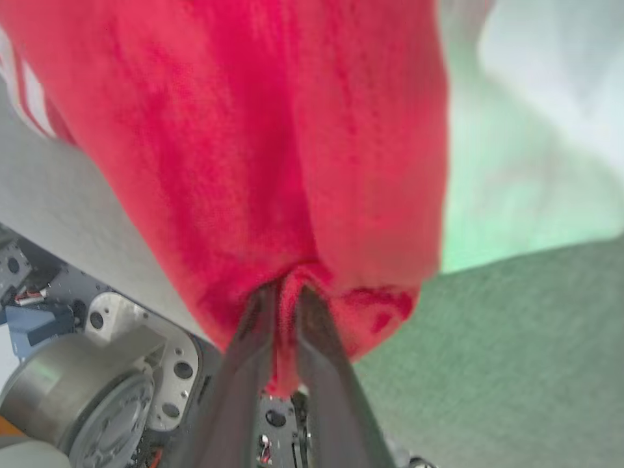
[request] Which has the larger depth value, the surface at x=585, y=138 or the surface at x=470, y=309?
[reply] The surface at x=470, y=309
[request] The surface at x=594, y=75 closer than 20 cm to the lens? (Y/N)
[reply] Y
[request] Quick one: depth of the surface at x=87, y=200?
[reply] 14.3 cm
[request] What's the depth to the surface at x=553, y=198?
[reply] 9.7 cm
